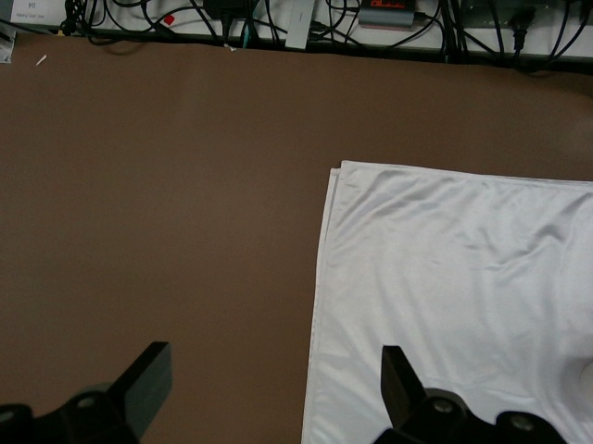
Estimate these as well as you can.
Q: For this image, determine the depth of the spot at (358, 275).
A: 619 millimetres
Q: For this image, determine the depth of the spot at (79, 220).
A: 711 millimetres
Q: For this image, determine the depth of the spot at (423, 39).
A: 632 millimetres
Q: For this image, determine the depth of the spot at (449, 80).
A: 611 millimetres
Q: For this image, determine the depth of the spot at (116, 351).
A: 684 millimetres
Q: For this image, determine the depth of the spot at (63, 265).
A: 711 millimetres
